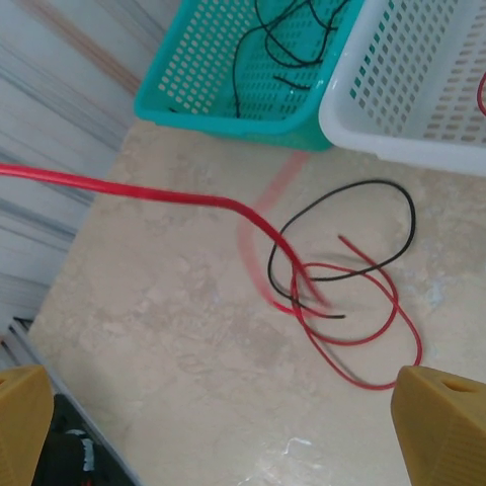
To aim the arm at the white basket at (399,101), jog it 15.8 centimeters to the right and 2.4 centimeters up.
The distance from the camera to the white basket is 35.5 centimeters.
